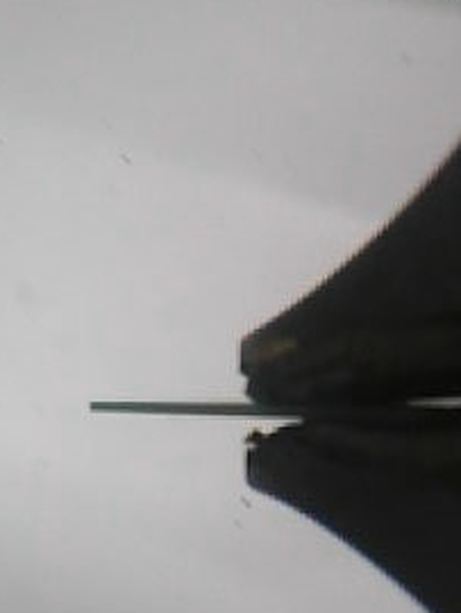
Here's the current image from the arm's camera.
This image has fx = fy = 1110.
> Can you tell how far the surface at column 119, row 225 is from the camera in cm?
32 cm
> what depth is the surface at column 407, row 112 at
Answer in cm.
30 cm
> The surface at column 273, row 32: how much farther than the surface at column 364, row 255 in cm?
22 cm
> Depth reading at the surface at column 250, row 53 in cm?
32 cm
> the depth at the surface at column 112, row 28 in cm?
33 cm
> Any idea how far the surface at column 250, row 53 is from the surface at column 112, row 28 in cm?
4 cm
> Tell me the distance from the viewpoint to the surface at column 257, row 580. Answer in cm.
29 cm
